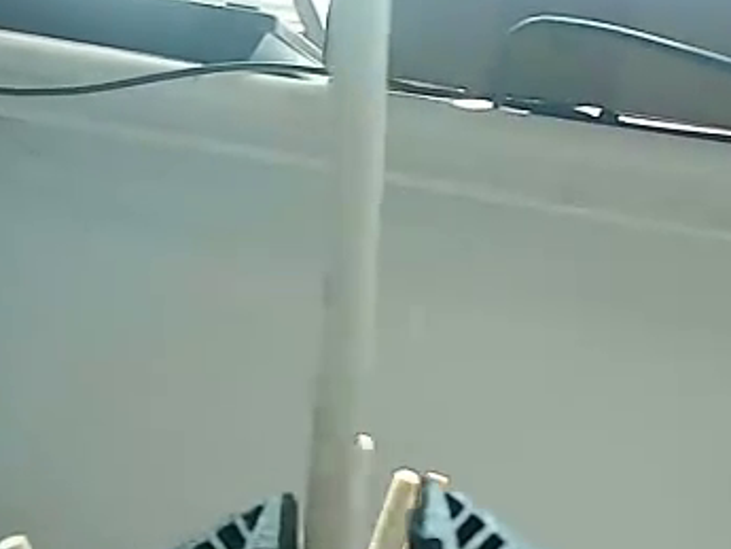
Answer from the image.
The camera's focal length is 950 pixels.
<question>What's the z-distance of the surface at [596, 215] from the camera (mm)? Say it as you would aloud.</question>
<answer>three hundred ninety-eight millimetres</answer>
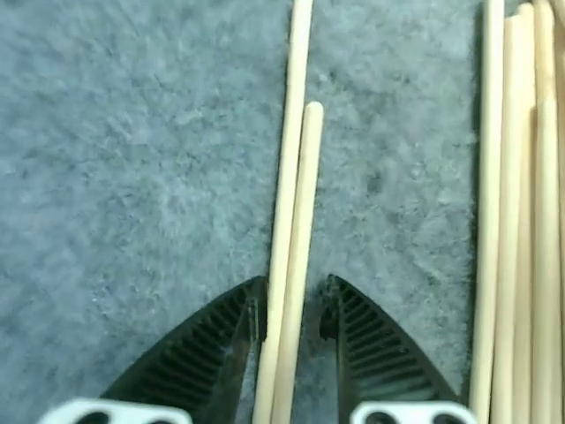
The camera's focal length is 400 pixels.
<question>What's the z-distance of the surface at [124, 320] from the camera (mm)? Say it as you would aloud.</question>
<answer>one hundred twenty-two millimetres</answer>
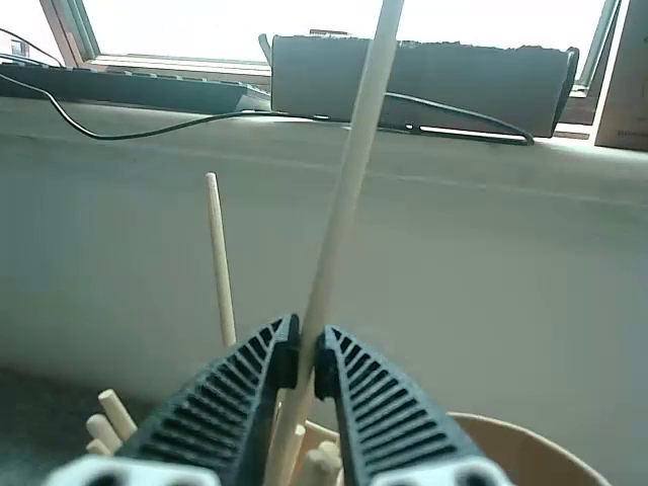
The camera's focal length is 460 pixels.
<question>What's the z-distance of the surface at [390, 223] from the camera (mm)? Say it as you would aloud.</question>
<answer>three hundred twenty-nine millimetres</answer>
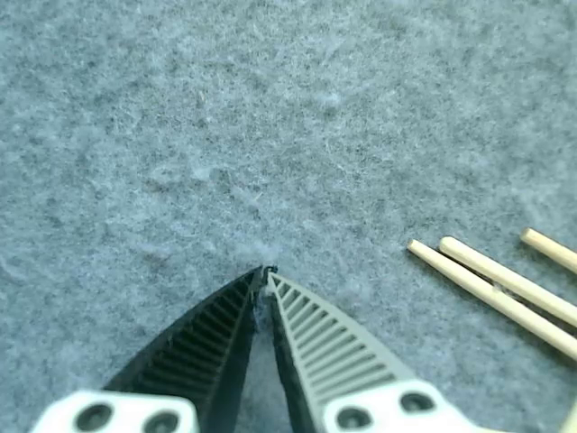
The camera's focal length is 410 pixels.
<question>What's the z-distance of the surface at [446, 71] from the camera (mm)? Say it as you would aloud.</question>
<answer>one hundred forty-one millimetres</answer>
